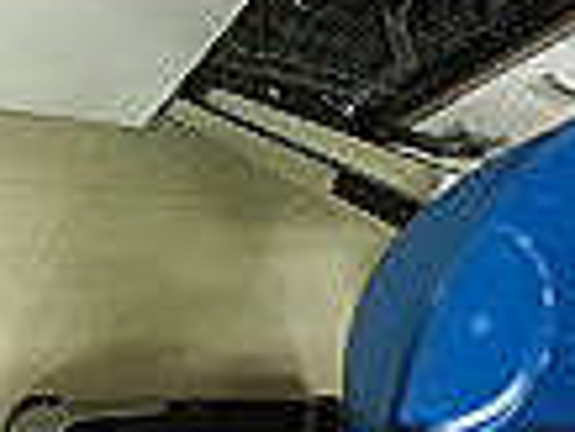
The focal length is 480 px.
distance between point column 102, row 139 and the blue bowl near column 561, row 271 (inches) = 38.3
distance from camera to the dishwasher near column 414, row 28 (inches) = 42.0
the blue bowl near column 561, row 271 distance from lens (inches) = 7.9
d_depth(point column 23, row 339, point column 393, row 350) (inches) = 27.5
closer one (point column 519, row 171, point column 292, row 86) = point column 519, row 171
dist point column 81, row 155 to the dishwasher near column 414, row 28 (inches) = 30.2
